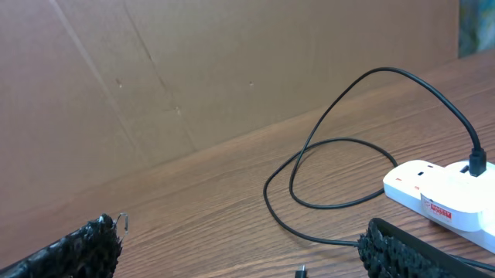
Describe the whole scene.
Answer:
A black cable loops across a brown wood-grain surface, with one end connected to a white device at the right. A plain beige-brown panel stands behind the surface. Dark, textured gripper fingers show at the bottom corners.
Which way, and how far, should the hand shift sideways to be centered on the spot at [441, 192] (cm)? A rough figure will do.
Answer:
18 cm right.
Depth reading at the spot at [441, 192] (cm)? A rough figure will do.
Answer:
23 cm or so.
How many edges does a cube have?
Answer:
A cube has twelve edges.
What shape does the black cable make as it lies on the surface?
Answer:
It curves into a loose, rounded loop.
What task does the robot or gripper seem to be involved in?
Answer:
Possibly plugging in or unplugging a cable
